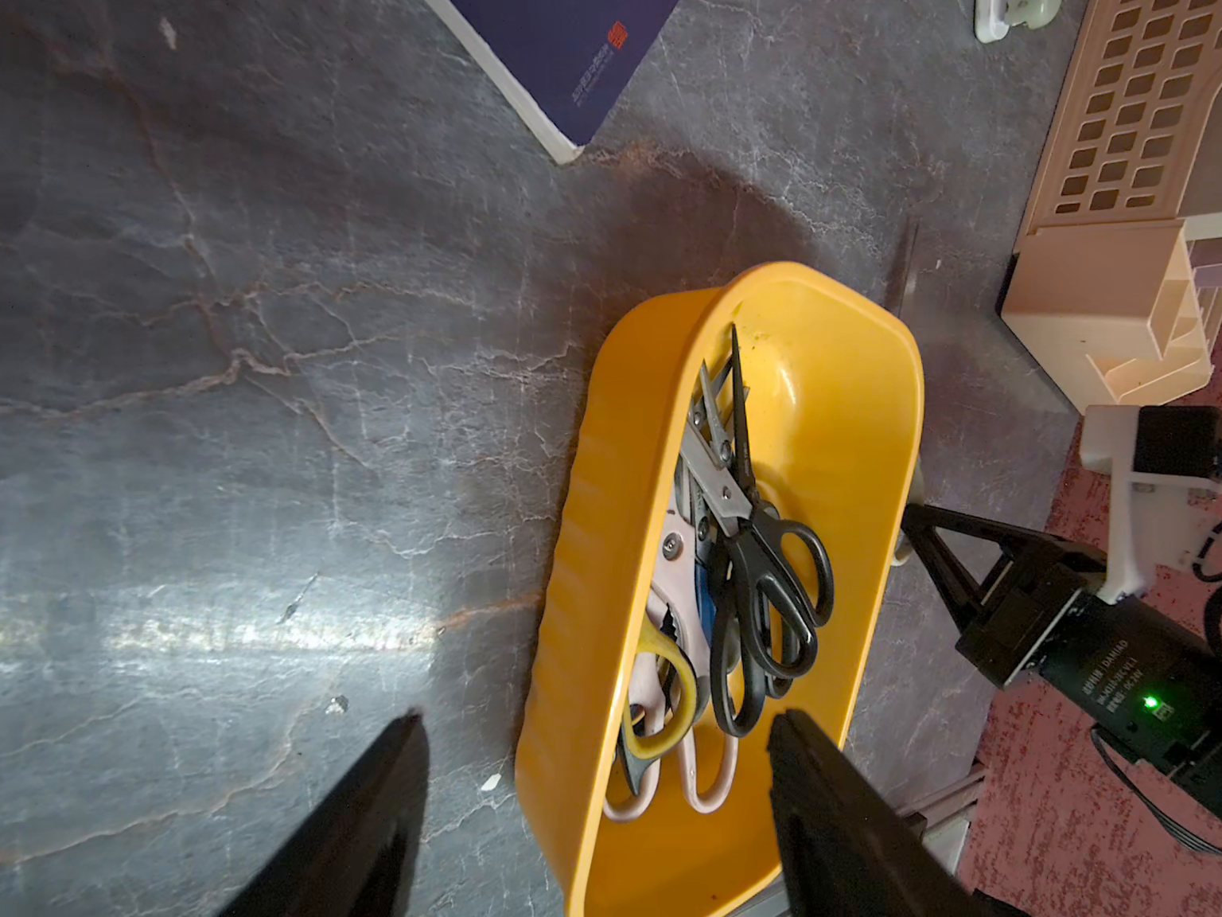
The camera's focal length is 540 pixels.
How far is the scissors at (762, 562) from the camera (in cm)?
25.0
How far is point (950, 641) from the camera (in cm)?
52.6
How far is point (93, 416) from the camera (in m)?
0.13
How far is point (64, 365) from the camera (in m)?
0.12
